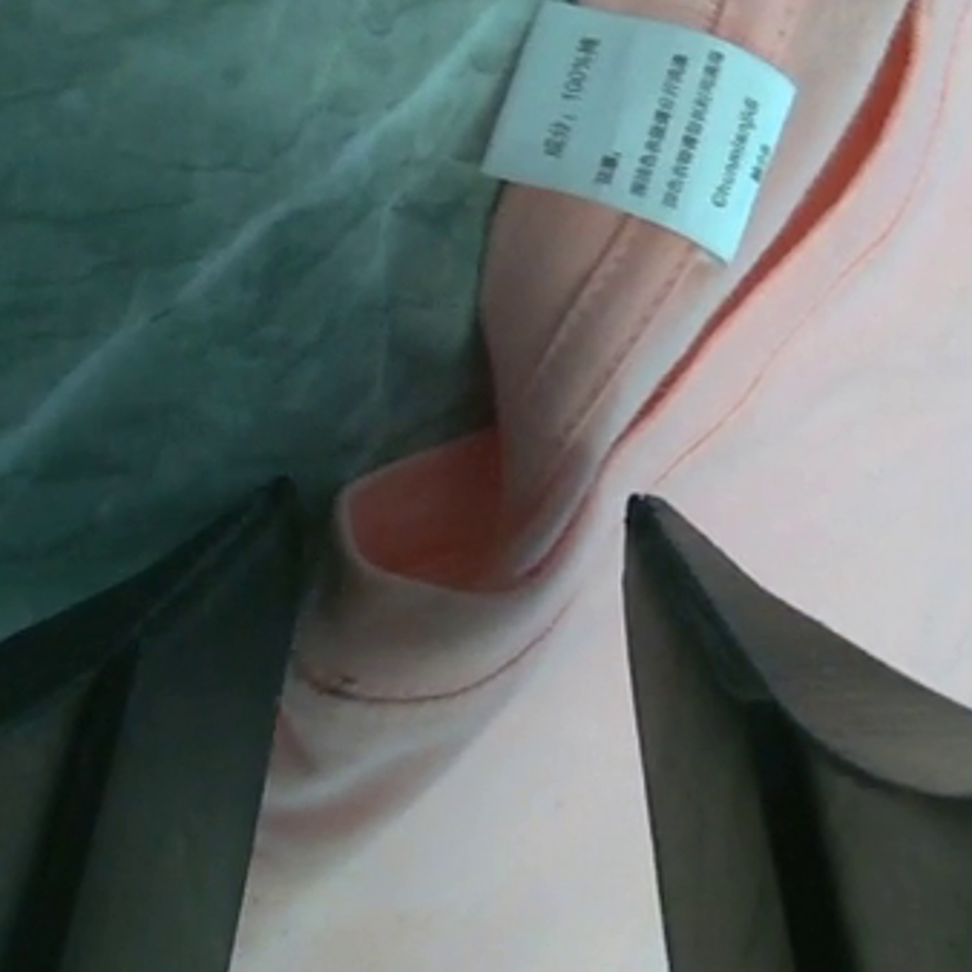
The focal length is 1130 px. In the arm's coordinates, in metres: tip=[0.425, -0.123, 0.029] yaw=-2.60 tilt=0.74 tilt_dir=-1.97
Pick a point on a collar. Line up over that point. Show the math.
Collar: at (424, 519)
Spot straight below the gripper: (426, 489)
Error right in the image: about -0.002 m
Error up in the image: about -0.003 m
Image right, in the arm's axes = (cos(yaw), sin(yaw)) = (cos(-2.60), sin(-2.60)) = (-0.857, -0.516)
Image up, in the arm's axes = (-sin(yaw), cos(yaw)) = (0.516, -0.857)
Move = error right * image right + error up * image up = -0.002 * (-0.857, -0.516) + (-0.003) * (0.516, -0.857) = (0.000, 0.004) m
Goal = tip + move = (0.425, -0.123) + (0.000, 0.004) = (0.425, -0.119) m
Length of the move = sqrt(0.000^2 + 0.004^2) = 0.004 m
Lined up to begin with (within 0.02 m)? 0.004 < 0.02, so yes
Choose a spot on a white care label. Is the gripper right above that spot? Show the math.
White care label: at (642, 127)
Spot straight below the gripper: (426, 489)
Error right in the image: about 0.024 m
Error up in the image: about 0.049 m
Image right, in the arm's axes = (cos(yaw), sin(yaw)) = (cos(-2.60), sin(-2.60)) = (-0.857, -0.516)
Image up, in the arm's axes = (-sin(yaw), cos(yaw)) = (0.516, -0.857)
Move = error right * image right + error up * image up = 0.024 * (-0.857, -0.516) + 0.049 * (0.516, -0.857) = (0.005, -0.054) m
Goal = tip + move = (0.425, -0.123) + (0.005, -0.054) = (0.430, -0.177) m
Length of the move = sqrt(0.005^2 + (-0.054)^2) = 0.054 m
Lined up (within 0.02 m)? 0.054 >= 0.02, so no
